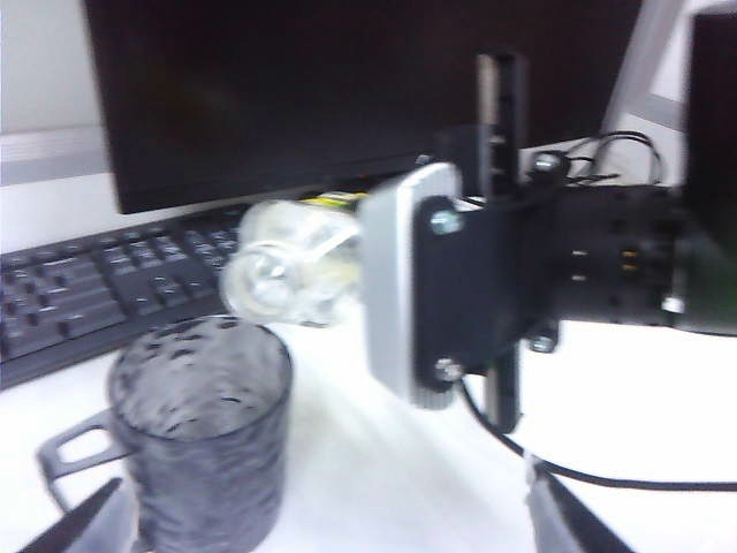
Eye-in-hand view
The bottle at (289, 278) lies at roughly twenty centimetres from the camera.
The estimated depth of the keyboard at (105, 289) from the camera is thirty-eight centimetres.
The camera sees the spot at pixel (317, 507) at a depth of twenty-eight centimetres.
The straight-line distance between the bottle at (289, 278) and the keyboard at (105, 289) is twenty-four centimetres.
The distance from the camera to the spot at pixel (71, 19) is thirty-seven centimetres.
